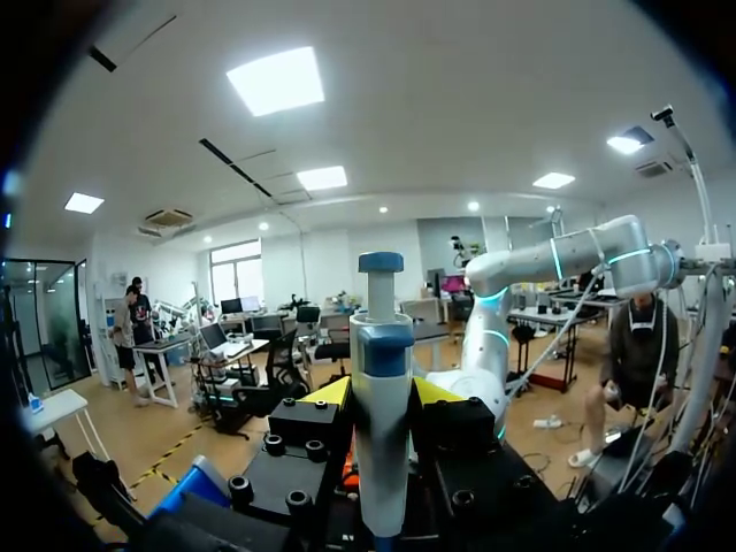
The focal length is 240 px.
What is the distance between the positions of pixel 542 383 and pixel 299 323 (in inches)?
105.22

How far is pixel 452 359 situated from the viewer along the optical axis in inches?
129.38

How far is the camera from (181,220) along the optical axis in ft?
9.63

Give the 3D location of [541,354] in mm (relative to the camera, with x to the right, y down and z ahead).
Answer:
(2275, 950, 2807)

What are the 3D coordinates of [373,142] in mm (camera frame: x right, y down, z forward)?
(-67, -1526, 2237)

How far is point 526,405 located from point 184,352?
536.3 centimetres

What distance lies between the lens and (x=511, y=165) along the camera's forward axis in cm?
277.3

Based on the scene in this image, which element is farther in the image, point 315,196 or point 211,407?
point 315,196

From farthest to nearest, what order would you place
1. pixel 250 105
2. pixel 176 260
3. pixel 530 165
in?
pixel 176 260 > pixel 530 165 > pixel 250 105

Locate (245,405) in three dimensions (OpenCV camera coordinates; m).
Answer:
(-0.896, 0.789, 1.316)

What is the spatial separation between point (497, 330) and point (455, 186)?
390.5 cm

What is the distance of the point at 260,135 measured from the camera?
5.604ft

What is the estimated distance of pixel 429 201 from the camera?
4227mm

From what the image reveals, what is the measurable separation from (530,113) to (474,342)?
2.43m

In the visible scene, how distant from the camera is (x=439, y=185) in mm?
3704

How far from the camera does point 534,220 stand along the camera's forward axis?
5563mm

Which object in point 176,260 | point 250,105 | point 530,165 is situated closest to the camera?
point 250,105

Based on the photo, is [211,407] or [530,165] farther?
[530,165]

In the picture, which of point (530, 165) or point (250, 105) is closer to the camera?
point (250, 105)

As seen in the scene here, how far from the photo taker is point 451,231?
549.3 centimetres

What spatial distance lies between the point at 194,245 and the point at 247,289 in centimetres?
173.6

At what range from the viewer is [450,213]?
5.17 m

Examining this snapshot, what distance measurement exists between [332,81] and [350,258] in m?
4.13
